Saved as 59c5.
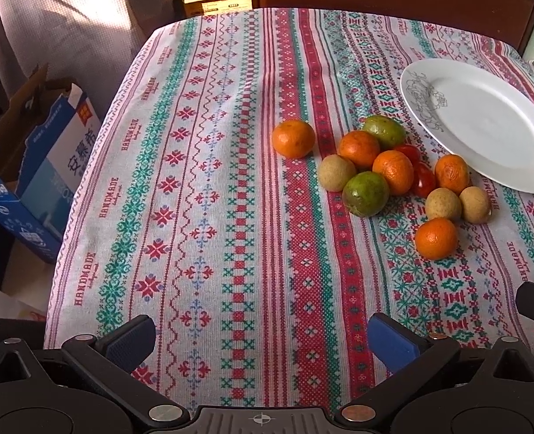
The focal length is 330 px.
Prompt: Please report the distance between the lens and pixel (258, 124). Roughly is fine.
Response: Approx. 28 centimeters.

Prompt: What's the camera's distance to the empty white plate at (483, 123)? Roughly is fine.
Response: Approx. 28 centimeters.

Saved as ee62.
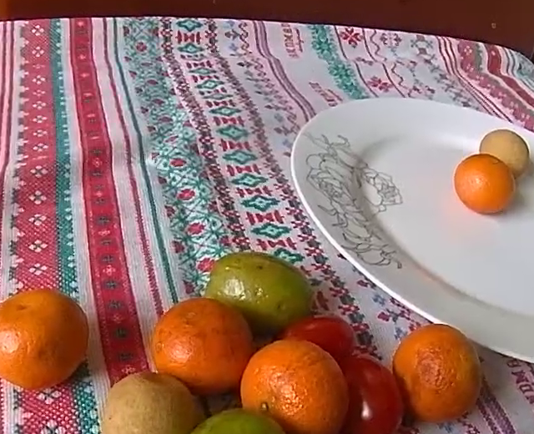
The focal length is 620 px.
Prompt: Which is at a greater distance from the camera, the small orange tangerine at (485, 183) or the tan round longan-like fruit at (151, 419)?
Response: The small orange tangerine.

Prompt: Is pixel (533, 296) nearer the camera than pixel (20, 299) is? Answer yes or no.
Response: No.

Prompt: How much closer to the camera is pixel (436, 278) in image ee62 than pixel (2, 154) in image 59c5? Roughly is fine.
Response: 15 centimeters.

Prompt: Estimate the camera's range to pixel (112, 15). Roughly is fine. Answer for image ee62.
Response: Approx. 40 centimeters.

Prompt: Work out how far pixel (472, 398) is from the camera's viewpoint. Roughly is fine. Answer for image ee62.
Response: Approx. 18 centimeters.

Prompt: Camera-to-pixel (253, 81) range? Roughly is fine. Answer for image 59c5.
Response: Approx. 31 centimeters.

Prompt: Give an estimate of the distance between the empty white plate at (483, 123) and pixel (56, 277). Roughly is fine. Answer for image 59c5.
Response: Approx. 41 centimeters.

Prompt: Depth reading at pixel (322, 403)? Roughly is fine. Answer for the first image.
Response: Approx. 16 centimeters.

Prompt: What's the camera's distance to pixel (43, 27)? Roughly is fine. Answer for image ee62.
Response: Approx. 36 centimeters.

